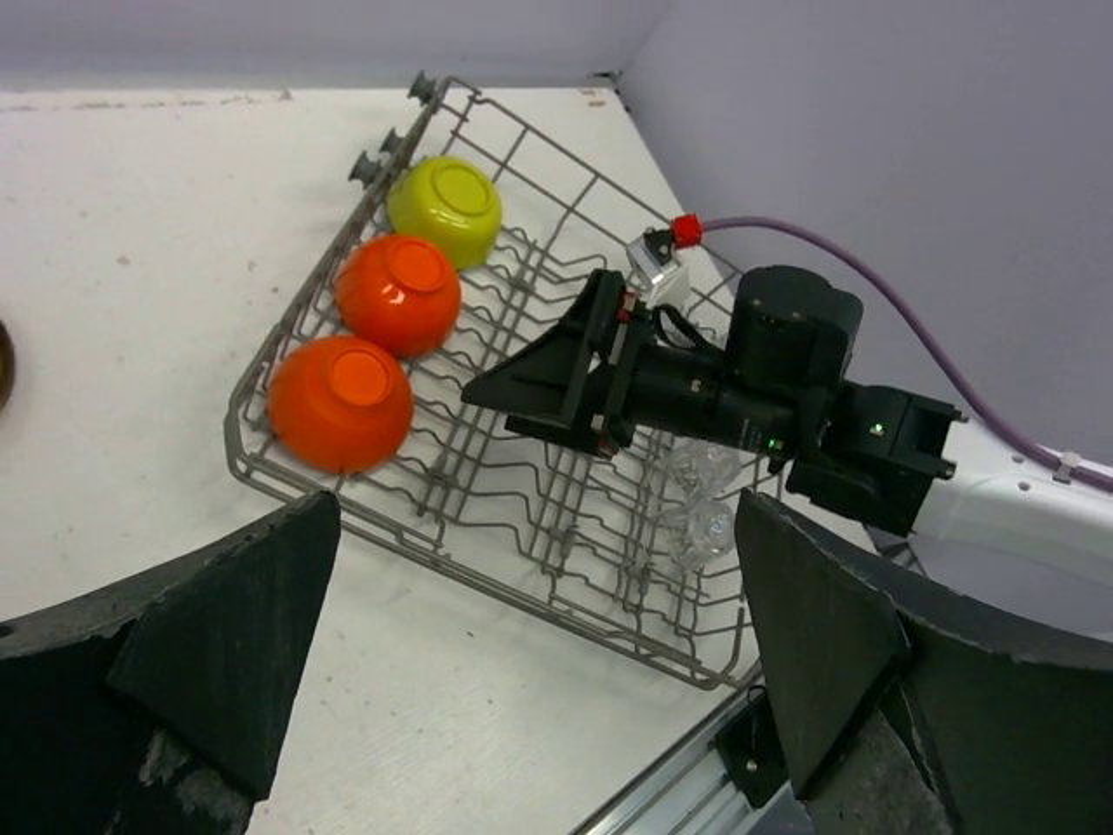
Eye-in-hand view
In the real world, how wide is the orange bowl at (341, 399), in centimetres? About 10.4 centimetres, judging by the image.
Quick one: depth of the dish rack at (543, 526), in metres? Roughly 0.598 metres from the viewpoint.
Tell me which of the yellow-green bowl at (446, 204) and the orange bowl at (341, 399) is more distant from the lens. Looks like the yellow-green bowl.
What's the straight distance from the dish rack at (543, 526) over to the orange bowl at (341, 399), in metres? It's about 0.211 metres.
